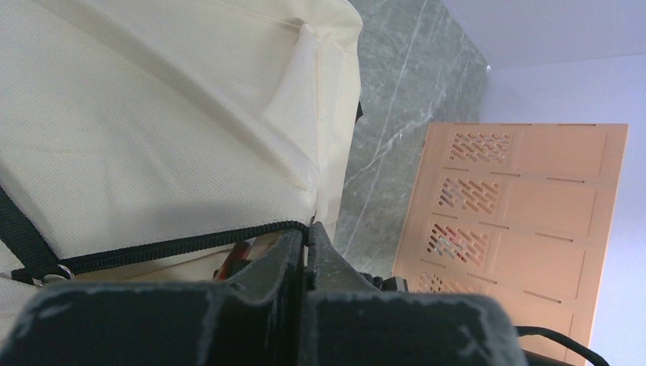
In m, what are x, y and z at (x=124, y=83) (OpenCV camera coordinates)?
(-0.112, -0.057, 0.184)

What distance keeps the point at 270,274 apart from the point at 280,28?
0.220m

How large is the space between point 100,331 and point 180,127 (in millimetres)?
188

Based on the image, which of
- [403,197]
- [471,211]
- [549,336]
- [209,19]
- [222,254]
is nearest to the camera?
[209,19]

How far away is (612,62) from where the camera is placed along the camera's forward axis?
673 mm

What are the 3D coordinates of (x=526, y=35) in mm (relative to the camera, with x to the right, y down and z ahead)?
(407, -298, 648)

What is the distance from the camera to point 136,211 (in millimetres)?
187

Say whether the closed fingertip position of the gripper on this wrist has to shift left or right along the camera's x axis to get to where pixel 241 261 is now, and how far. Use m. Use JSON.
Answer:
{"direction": "left", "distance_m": 0.051}

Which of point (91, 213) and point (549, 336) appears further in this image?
point (549, 336)

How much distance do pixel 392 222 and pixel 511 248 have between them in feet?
0.583

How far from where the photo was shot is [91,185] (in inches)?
6.82

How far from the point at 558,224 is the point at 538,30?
0.409 meters

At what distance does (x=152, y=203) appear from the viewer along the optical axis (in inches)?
7.53

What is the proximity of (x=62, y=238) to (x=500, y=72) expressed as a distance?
36.39 inches

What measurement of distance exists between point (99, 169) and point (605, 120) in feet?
2.849

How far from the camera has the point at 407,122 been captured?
54.4cm

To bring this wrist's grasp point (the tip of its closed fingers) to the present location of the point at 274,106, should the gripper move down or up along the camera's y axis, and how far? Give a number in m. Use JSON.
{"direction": "up", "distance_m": 0.073}

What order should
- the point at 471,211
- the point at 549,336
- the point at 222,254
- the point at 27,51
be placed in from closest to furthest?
the point at 27,51 → the point at 222,254 → the point at 549,336 → the point at 471,211

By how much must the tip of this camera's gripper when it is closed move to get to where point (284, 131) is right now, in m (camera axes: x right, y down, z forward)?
(-0.021, -0.056, 0.086)

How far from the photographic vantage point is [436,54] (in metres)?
0.588

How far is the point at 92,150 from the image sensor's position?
174mm

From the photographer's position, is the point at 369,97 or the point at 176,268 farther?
the point at 369,97

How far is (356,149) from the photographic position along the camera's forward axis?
0.454 metres

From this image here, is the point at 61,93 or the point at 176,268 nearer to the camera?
the point at 61,93

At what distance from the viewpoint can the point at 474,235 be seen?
50.3 cm

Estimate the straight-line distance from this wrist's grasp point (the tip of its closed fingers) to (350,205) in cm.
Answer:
31.4

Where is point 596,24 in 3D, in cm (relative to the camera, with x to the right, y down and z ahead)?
(49.0, -28.5, 58.0)
